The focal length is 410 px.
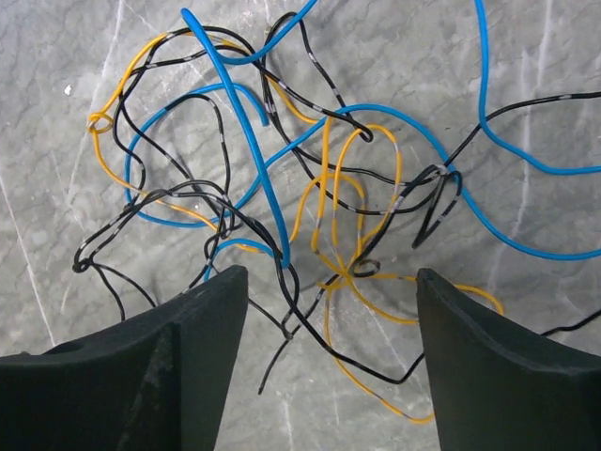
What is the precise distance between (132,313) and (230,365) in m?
0.091

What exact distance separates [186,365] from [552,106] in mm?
131

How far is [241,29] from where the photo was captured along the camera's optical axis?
150 mm

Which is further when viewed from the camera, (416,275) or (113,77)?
(113,77)

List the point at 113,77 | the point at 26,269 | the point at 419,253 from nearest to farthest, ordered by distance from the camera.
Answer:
the point at 419,253, the point at 113,77, the point at 26,269

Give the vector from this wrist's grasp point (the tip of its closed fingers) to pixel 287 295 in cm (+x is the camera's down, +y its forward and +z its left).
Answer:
(1.1, 1.9, 1.6)

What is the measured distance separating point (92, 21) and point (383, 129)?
124mm

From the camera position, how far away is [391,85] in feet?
0.452

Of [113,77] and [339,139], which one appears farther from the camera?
[113,77]

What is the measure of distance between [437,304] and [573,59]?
0.288ft

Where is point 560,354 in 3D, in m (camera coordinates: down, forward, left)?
(0.022, 0.065, -0.045)

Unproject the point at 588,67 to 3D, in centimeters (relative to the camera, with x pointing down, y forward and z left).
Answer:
(-4.9, 11.6, -8.9)

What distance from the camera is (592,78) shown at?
0.117 metres

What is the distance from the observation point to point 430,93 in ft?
0.440

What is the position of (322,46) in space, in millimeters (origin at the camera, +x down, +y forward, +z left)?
(-63, 142, -8)

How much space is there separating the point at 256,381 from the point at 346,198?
97 millimetres

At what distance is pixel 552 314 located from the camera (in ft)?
0.456

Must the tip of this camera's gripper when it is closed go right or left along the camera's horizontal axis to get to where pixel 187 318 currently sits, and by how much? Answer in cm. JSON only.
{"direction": "left", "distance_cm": 3.7}

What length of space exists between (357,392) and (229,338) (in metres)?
0.074

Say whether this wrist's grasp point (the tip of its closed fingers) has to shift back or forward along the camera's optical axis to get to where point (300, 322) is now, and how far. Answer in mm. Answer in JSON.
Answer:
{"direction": "forward", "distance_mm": 25}

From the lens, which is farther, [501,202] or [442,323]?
[501,202]

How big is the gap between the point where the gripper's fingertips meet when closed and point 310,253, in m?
0.018

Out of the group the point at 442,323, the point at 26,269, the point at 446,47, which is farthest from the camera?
the point at 26,269

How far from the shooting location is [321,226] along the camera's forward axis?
6.29 inches

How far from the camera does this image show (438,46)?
12.9 cm

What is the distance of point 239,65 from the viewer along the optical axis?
6.06 inches

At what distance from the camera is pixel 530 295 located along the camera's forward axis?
0.140 metres
